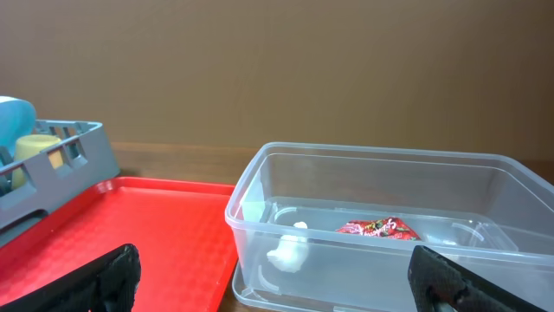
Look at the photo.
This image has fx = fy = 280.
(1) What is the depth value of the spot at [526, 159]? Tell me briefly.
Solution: About 52.9 cm from the camera.
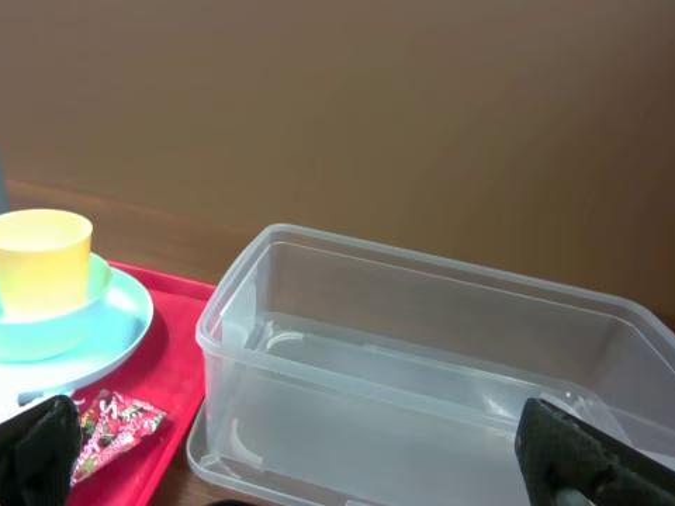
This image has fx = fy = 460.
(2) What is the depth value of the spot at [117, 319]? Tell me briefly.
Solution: About 39.0 cm from the camera.
